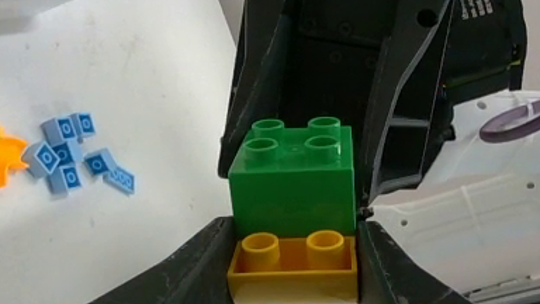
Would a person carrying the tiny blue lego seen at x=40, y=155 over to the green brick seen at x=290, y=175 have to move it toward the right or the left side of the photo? Right
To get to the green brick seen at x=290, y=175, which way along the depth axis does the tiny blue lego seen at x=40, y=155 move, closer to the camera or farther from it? Closer
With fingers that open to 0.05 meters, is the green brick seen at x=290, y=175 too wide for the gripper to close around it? No
